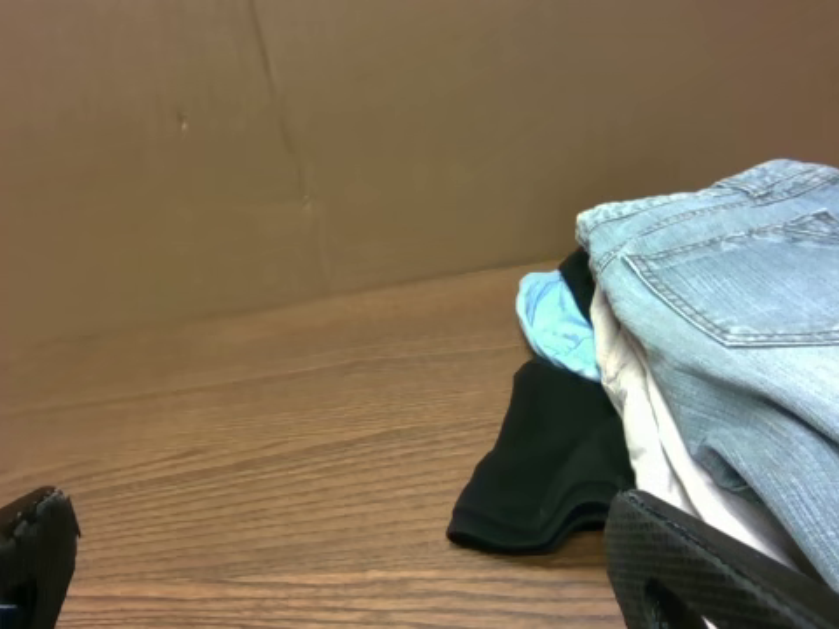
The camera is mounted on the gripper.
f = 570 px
Would you need to add to the black garment at <547, 479>'s x-coordinate to reach the centre's x?
No

Placing a thin print of this photo face up on a lightbox and looking down, which side would the denim at <750, 268> appear on: left or right?
Right

